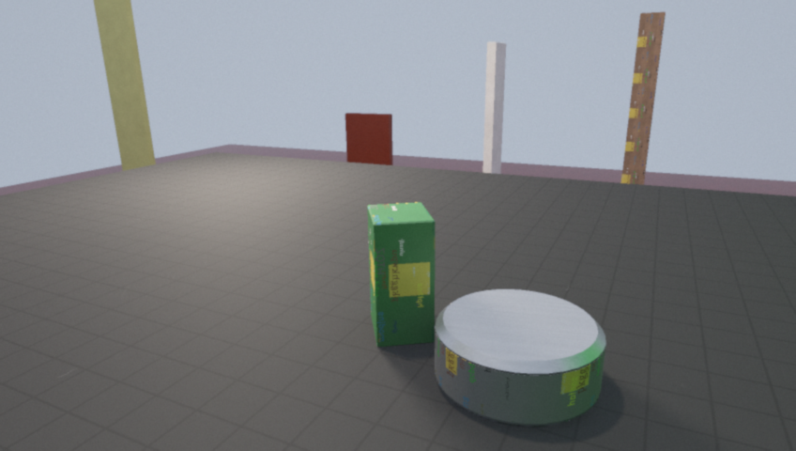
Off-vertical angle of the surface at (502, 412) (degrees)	0
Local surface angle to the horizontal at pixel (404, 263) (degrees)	90
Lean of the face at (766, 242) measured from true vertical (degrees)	90
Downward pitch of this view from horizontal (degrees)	17
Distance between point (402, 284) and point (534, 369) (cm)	10
